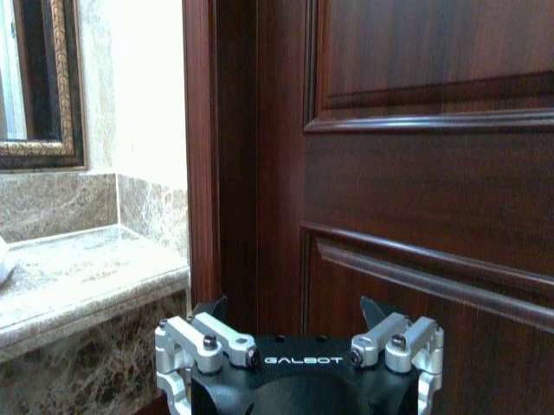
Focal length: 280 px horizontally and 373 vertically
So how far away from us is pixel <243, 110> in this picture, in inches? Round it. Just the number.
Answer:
21
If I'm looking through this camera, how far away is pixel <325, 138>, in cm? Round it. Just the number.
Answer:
47
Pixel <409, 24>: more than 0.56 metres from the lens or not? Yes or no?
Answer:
no
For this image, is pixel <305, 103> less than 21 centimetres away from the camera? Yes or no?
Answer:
no
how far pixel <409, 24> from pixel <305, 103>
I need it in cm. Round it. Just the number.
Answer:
18
